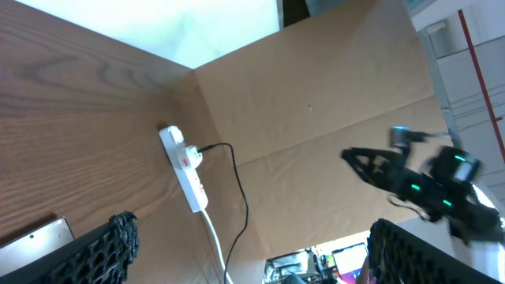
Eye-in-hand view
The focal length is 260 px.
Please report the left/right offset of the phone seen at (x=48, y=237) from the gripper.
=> 21.4 centimetres left
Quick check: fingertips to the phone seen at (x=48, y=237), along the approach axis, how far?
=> 12.2 centimetres
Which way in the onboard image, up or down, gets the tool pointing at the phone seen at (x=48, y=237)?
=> Down
